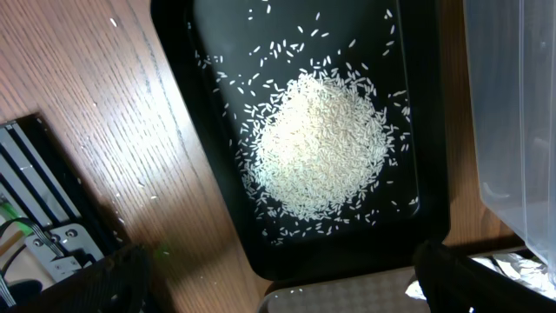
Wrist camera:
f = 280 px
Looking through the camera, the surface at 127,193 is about 29 cm away.
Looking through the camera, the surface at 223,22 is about 22 cm away.
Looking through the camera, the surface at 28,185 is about 27 cm away.
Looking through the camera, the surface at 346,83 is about 24 cm away.
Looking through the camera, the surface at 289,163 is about 27 cm away.
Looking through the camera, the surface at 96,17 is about 23 cm away.
